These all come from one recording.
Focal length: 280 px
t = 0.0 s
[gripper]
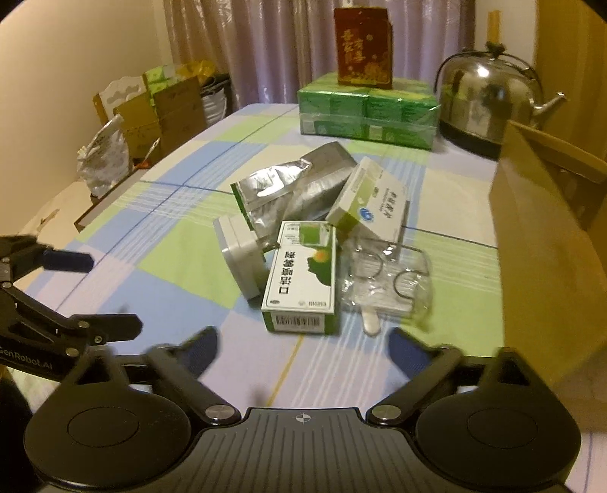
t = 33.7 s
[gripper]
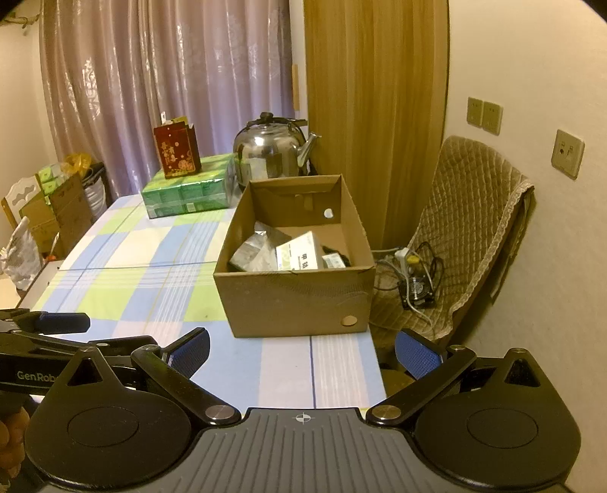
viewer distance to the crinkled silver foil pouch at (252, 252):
45 centimeters
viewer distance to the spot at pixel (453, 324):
78 centimeters
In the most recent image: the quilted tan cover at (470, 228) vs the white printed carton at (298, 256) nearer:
the white printed carton
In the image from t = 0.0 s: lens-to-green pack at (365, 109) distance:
45 centimeters
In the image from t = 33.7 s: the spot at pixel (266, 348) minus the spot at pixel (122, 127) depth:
-101 centimeters
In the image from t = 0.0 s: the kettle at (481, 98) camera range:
40 centimeters
